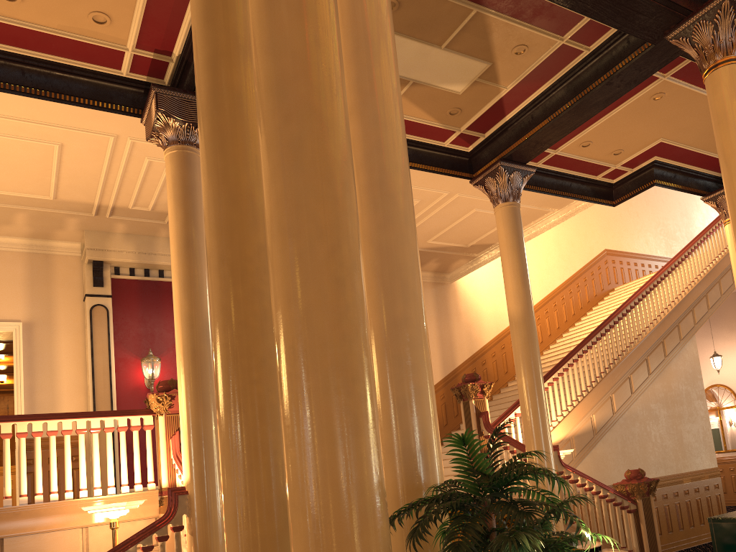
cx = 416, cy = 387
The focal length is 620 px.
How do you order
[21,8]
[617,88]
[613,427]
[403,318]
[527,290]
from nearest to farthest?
[403,318] → [21,8] → [617,88] → [527,290] → [613,427]

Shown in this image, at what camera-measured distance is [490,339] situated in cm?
1466

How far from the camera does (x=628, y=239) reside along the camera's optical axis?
18101mm

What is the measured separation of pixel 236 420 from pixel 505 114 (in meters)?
6.39

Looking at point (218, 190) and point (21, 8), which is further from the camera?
point (21, 8)

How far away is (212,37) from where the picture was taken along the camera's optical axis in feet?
10.0

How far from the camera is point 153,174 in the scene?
8385 mm

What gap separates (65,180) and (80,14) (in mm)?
3369

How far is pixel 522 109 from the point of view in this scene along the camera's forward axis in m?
7.68

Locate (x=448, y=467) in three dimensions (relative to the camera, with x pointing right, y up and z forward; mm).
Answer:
(604, -1479, 11523)

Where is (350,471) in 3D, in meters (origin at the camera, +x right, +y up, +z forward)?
(-0.22, -0.28, 2.09)

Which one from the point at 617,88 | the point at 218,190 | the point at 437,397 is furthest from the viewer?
the point at 437,397

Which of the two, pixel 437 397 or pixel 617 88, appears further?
pixel 437 397

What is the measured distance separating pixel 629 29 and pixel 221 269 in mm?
5152

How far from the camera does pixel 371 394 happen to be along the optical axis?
2.21m

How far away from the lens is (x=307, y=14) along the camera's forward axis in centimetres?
232

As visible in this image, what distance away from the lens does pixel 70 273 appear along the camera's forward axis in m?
10.1

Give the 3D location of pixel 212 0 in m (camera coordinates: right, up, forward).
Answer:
(-1.04, 1.91, 3.08)

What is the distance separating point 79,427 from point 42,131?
3527mm

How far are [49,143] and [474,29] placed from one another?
5081 millimetres

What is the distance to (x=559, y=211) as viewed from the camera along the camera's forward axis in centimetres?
1136

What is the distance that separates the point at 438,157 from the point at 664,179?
3.85 m

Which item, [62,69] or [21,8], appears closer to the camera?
[21,8]
